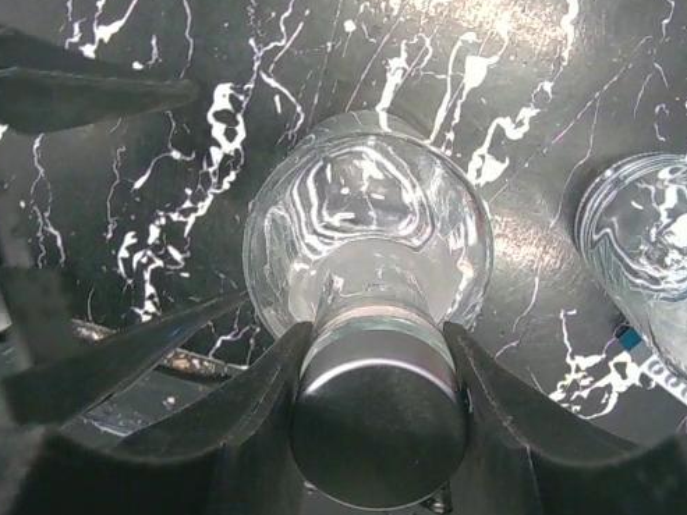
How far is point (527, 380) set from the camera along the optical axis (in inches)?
15.74

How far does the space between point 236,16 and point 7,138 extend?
0.179 meters

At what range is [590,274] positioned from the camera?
1.196 ft

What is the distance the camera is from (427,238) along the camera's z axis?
17.1 cm

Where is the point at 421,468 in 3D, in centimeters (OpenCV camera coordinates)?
(1.5, 4.1, 10.4)

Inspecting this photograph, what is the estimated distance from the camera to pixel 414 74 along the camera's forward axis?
0.334 metres

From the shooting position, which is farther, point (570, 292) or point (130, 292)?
point (130, 292)

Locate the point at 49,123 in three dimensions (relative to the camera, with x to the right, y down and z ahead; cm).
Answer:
(-12.1, -5.6, 23.4)

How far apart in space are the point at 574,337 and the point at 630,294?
122 millimetres

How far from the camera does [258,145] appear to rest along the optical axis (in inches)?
14.26

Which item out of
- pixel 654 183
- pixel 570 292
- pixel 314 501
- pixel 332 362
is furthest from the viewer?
pixel 314 501

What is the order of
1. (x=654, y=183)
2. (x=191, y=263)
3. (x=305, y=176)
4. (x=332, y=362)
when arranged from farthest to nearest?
1. (x=191, y=263)
2. (x=654, y=183)
3. (x=305, y=176)
4. (x=332, y=362)

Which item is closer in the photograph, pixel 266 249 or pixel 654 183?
pixel 266 249

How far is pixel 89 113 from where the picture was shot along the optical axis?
23.6cm

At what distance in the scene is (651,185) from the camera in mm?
283

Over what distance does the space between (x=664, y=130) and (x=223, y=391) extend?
0.334 metres

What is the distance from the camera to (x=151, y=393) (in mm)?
448

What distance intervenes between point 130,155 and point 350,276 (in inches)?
10.85

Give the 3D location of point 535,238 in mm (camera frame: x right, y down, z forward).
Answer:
(130, -13, 360)

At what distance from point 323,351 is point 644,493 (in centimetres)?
7.3

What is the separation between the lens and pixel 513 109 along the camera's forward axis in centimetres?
33.3

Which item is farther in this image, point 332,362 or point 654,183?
point 654,183

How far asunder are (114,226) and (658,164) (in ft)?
1.163
